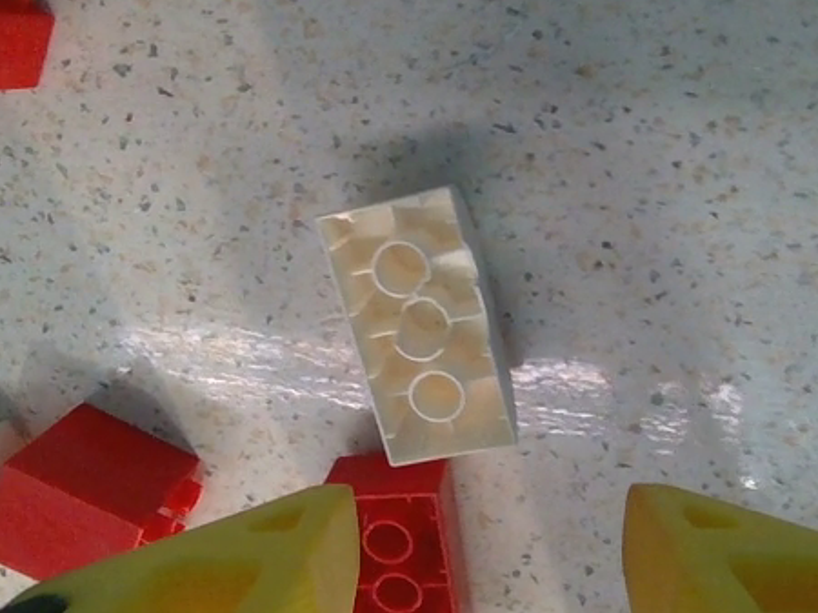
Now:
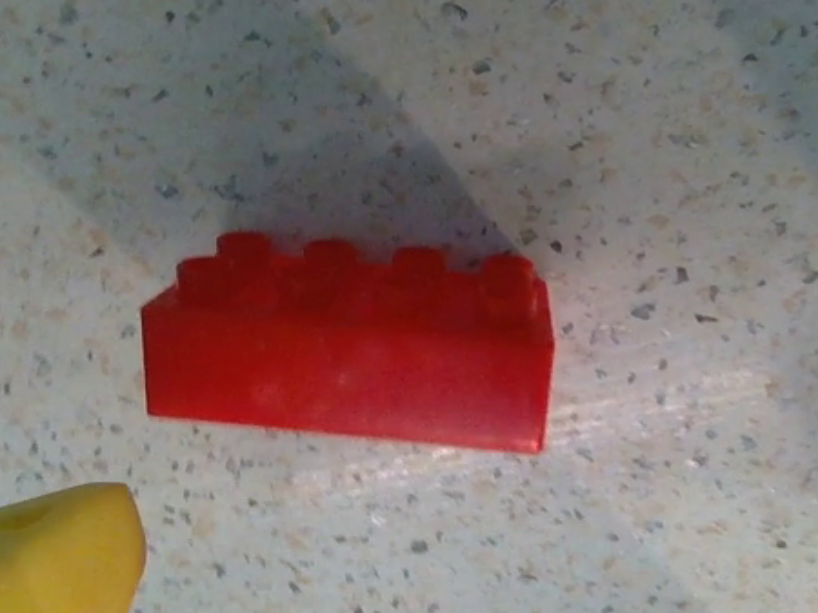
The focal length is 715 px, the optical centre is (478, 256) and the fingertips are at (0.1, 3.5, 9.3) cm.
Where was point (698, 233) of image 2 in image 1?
[170, 22]
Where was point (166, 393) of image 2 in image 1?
out of view
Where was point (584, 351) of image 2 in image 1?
[75, 86]
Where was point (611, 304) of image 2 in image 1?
[100, 55]
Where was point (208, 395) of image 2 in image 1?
out of view
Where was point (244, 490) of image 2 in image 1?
out of view
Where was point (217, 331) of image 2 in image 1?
out of view
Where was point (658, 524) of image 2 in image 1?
[107, 249]
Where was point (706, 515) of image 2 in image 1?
[141, 254]
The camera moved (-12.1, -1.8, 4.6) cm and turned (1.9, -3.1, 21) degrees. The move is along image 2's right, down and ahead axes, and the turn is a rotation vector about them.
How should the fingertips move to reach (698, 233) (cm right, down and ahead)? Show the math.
Match in image 1: (170, 22)
Lens distortion: small
Corrected for the turn = (170, 22) rotated by (-1.9, 3.1, -21) degrees = (160, 167)
Shift in x = 160 − 698 = -538 px
Pixels from centre = 160 − 478 = -318 px
Depth = (focal length × move right − pixels from centre × move ahead) / shift = (715 × (-12.1) − (-318) × 4.6) / (-538) = (-8651.5 − (-1462.8)) / (-538) = -7188.7 / (-538) = 13.4 cm
Right of the camera = (x − centre x) × depth / focal length = (698 − 478) × 13.4 / 715 = 4.1 cm
Down from the camera = (y − centre y) × depth / focal length = (233 − 256) × 13.4 / 715 = -0.4 cm
Offset = (right, down, depth) − fingertips = (4.1, -0.4, 13.4) − (0.1, 3.5, 9.3) = (4.0, -3.9, 4.1) cm
Between the fingers? no
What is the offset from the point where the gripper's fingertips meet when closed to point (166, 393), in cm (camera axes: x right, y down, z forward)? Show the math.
Match in image 1: out of view, so can't triangulate
Depth ≈ 11.1 cm
Right of the camera = (x − centre x) × depth / focal length = (166 − 478) × 11.1 / 715 = -4.8 cm
Down from the camera = (y − centre y) × depth / focal length = (393 − 256) × 11.1 / 715 = 2.1 cm
Offset = (right, down, depth) − fingertips = (-4.8, 2.1, 11.1) − (0.1, 3.5, 9.3) = (-4.9, -1.4, 1.8) cm
Between the fingers? no
